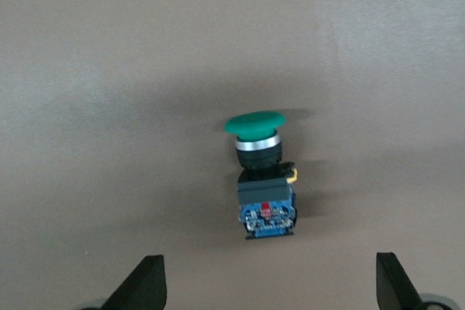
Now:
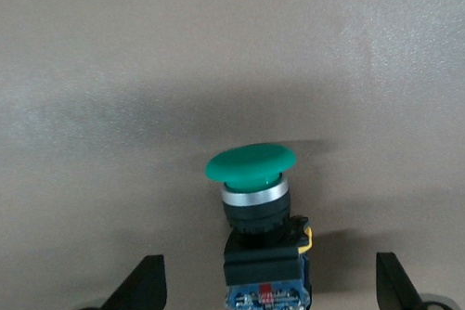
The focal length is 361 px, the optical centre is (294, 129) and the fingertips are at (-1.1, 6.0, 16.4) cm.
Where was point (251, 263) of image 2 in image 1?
[255, 190]
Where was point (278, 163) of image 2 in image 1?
[274, 122]
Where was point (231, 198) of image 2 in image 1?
[241, 145]
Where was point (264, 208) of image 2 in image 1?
[264, 152]
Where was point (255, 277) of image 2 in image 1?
[258, 198]
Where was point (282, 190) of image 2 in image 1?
[276, 141]
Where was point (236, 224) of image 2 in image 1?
[245, 163]
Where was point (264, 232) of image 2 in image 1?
[264, 168]
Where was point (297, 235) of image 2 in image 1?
[286, 172]
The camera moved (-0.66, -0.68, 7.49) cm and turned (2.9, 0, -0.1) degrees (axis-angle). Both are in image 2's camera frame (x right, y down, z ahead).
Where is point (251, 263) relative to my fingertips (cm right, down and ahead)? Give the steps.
Match in image 1: (255, 190)
Lens distortion: small
With the camera's turn undone = (255, 190) rotated by (-2.9, 0, 0.1) degrees = (254, 209)
Parallax in y = 209 - 263 = -54 px
Pixels from centre = 209 - 129 = 80 px
Depth = (focal length × move down - pixels from centre × move ahead) / parallax = (361 × (-0.68) - 80 × 7.49) / (-54) = (-245.48 - 599.2) / (-54) = -844.68 / (-54) = 15.6 cm
Right of the camera = (x - centre x) × depth / focal length = (251 - 294) × 15.6 / 361 = -1.9 cm
Down from the camera = (y - centre y) × depth / focal length = (263 - 129) × 15.6 / 361 = 5.8 cm
Offset = (right, down, depth) - fingertips = (-1.9, 5.8, 15.6) - (-1.1, 6.0, 16.4) = (-0.8, -0.2, -0.8) cm
Between the fingers? yes
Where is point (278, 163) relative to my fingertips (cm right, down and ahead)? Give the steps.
Match in image 1: (274, 122)
Lens distortion: small
With the camera's turn undone = (274, 122) rotated by (-2.9, 0, 0.1) degrees = (274, 140)
Parallax in y = 140 - 163 = -23 px
Pixels from centre = 140 - 129 = 11 px
Depth = (focal length × move down - pixels from centre × move ahead) / parallax = (361 × (-0.68) - 11 × 7.49) / (-23) = (-245.48 - 82.39) / (-23) = -327.87 / (-23) = 14.3 cm
Right of the camera = (x - centre x) × depth / focal length = (278 - 294) × 14.3 / 361 = -0.6 cm
Down from the camera = (y - centre y) × depth / focal length = (163 - 129) × 14.3 / 361 = 1.3 cm
Offset = (right, down, depth) - fingertips = (-0.6, 1.3, 14.3) - (-1.1, 6.0, 16.4) = (0.5, -4.7, -2.1) cm
Between the fingers? no
